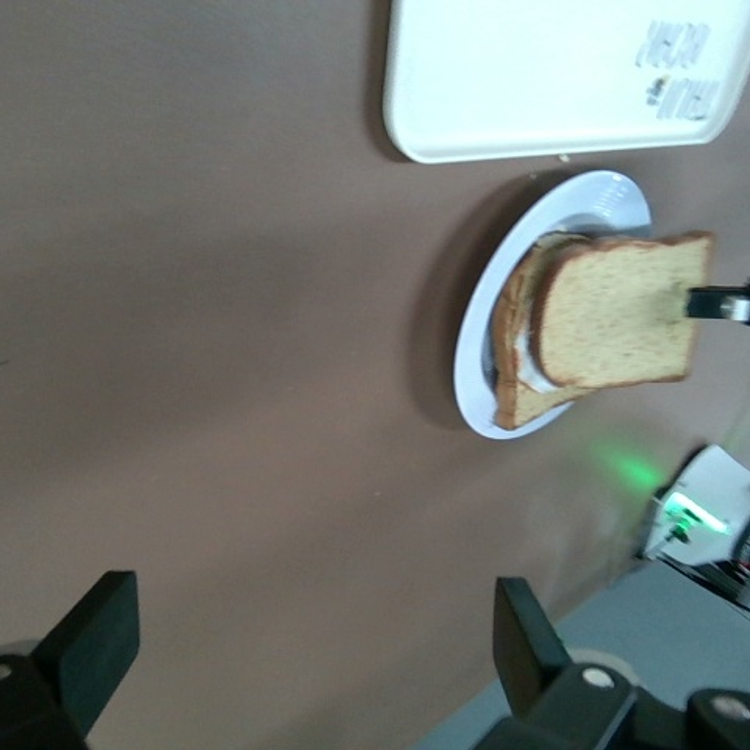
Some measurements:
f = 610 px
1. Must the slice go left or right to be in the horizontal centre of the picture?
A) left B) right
A
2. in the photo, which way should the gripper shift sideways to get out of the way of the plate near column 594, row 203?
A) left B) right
A
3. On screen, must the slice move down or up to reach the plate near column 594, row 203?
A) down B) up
B
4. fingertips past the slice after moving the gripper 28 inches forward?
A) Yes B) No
A
